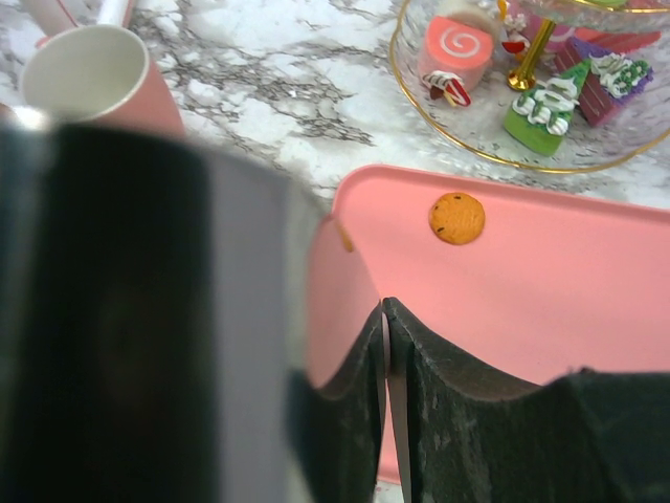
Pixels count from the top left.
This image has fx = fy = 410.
1. Does the end effector need a leftward or rightward shift to align with the pink tray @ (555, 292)?
Right for the pink tray.
2. Does the pink mug @ (94, 73) lie closer than 12 centimeters to the tips of the claw? Answer yes or no.
no
3. remaining TCP advance to the pink tray?
Still 8.7 centimeters.
